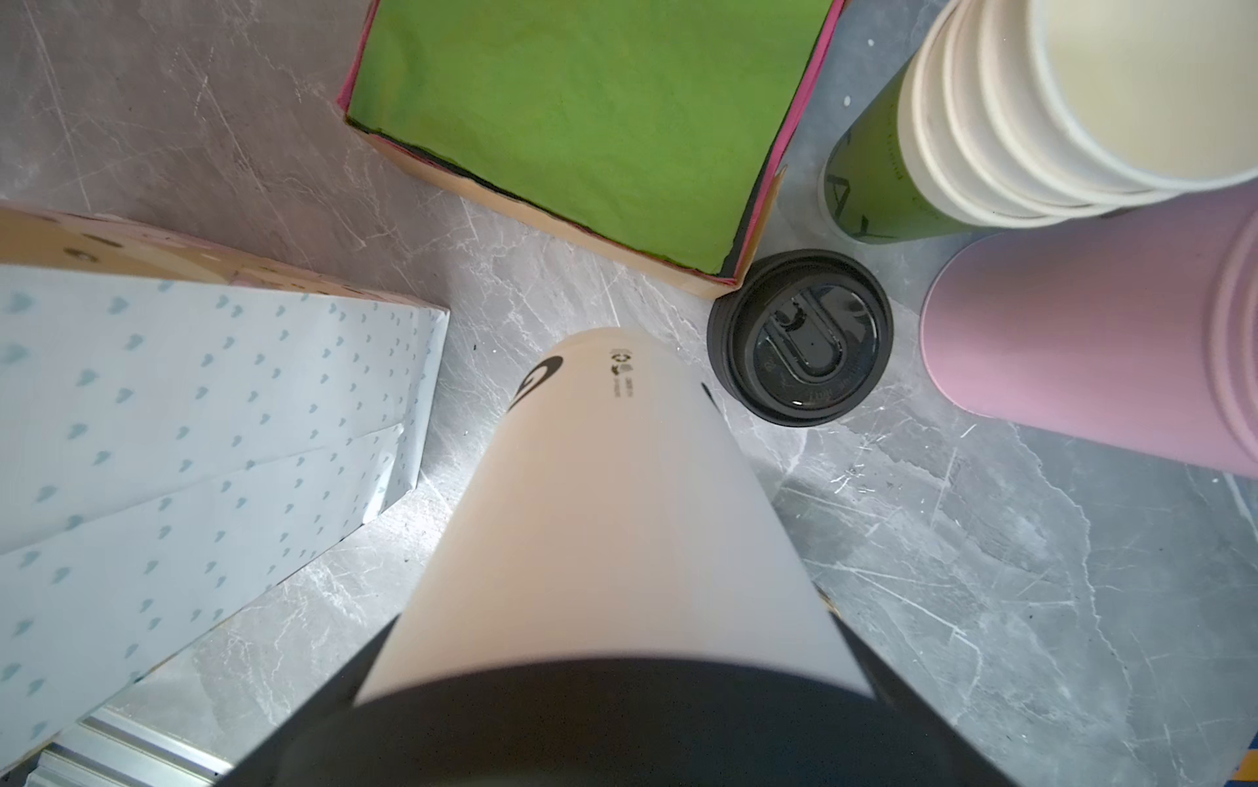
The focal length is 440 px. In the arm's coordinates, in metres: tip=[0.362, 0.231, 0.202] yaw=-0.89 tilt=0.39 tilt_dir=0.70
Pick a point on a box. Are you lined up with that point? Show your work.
Box: pixel (545, 218)
Going straight down, the gripper lands at: (620, 444)
Offset right in the image ~ -0.040 m
Offset up in the image ~ 0.120 m
Image right, in the arm's axes = (cos(yaw), sin(yaw)) = (cos(-0.89), sin(-0.89)) = (0.629, -0.777)
Image up, in the arm's axes = (-sin(yaw), cos(yaw)) = (0.777, 0.629)
Move = offset right * image right + offset up * image up = -0.040 * (0.629, -0.777) + 0.120 * (0.777, 0.629) = (0.068, 0.107) m
Target = tip + move = (0.362, 0.231) + (0.068, 0.107) = (0.430, 0.338) m
Distance to move = sqrt(0.068**2 + 0.107**2) = 0.127 m
Lined up (within 0.02 m)? 0.127 >= 0.02, so no
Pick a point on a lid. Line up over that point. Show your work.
Lid: pixel (799, 336)
Going straight down, the gripper lands at: (620, 444)
Offset right in the image ~ 0.090 m
Offset up in the image ~ 0.065 m
Image right, in the arm's axes = (cos(yaw), sin(yaw)) = (cos(-0.89), sin(-0.89)) = (0.629, -0.777)
Image up, in the arm's axes = (-sin(yaw), cos(yaw)) = (0.777, 0.629)
Move = offset right * image right + offset up * image up = 0.090 * (0.629, -0.777) + 0.065 * (0.777, 0.629) = (0.107, -0.029) m
Target = tip + move = (0.362, 0.231) + (0.107, -0.029) = (0.469, 0.202) m
Distance to move = sqrt(0.107**2 + (-0.029)**2) = 0.111 m
Already lined up (within 0.02 m)? 0.111 >= 0.02, so no
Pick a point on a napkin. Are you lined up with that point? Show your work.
Napkin: pixel (579, 117)
Going straight down, the gripper lands at: (620, 444)
Offset right in the image ~ -0.023 m
Offset up in the image ~ 0.168 m
Image right, in the arm's axes = (cos(yaw), sin(yaw)) = (cos(-0.89), sin(-0.89)) = (0.629, -0.777)
Image up, in the arm's axes = (-sin(yaw), cos(yaw)) = (0.777, 0.629)
Move = offset right * image right + offset up * image up = -0.023 * (0.629, -0.777) + 0.168 * (0.777, 0.629) = (0.116, 0.124) m
Target = tip + move = (0.362, 0.231) + (0.116, 0.124) = (0.478, 0.355) m
Distance to move = sqrt(0.116**2 + 0.124**2) = 0.170 m
Lined up (within 0.02 m)? 0.170 >= 0.02, so no
